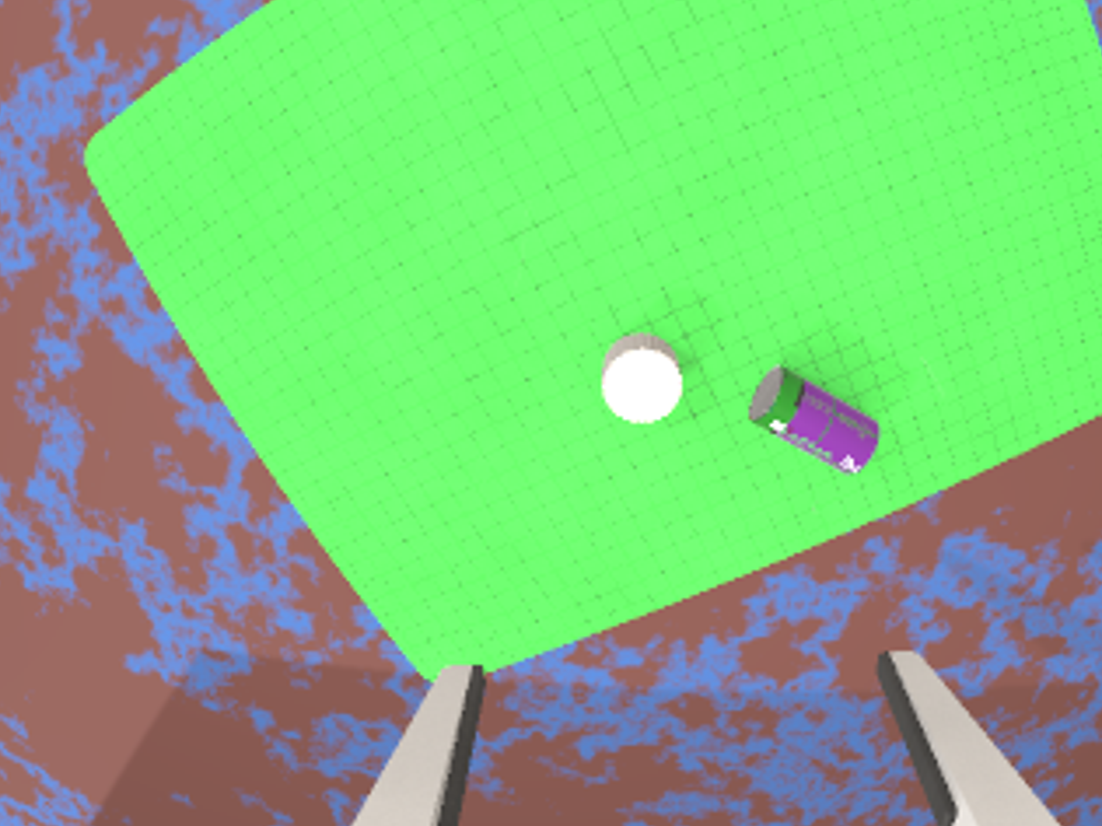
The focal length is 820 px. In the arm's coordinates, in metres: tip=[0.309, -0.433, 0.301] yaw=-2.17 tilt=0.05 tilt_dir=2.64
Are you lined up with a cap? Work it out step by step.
Cap: pixel (641, 379)
Where the gripper would land: (640, 313)
Offset right in the image ≈ 0.000 m
Offset up in the image ≈ -0.021 m
Image right, in the arm's axes = (cos(yaw), sin(yaw)) = (cos(-2.17), sin(-2.17)) = (-0.564, -0.826)
Image up, in the arm's axes = (-sin(yaw), cos(yaw)) = (0.826, -0.564)
Move = offset right · image right + offset up · image up = 0.000 · (-0.564, -0.826) + (-0.021) · (0.826, -0.564) = (-0.017, 0.012) m
Target = tip + move = (0.309, -0.433) + (-0.017, 0.012) = (0.292, -0.421) m
Distance to move = √((-0.017)² + 0.012²) = 0.021 m
Lined up (within 0.02 m)? 0.021 ≥ 0.02, so no
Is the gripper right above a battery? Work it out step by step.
Battery: pixel (813, 421)
Where the gripper would land: (640, 313)
Offset right in the image ≈ 0.066 m
Offset up in the image ≈ -0.037 m
Image right, in the arm's axes = (cos(yaw), sin(yaw)) = (cos(-2.17), sin(-2.17)) = (-0.564, -0.826)
Image up, in the arm's axes = (-sin(yaw), cos(yaw)) = (0.826, -0.564)
Move = offset right · image right + offset up · image up = 0.066 · (-0.564, -0.826) + (-0.037) · (0.826, -0.564) = (-0.068, -0.034) m
Target = tip + move = (0.309, -0.433) + (-0.068, -0.034) = (0.241, -0.467) m
Distance to move = √((-0.068)² + (-0.034)²) = 0.076 m
Lined up (within 0.02 m)? 0.076 ≥ 0.02, so no
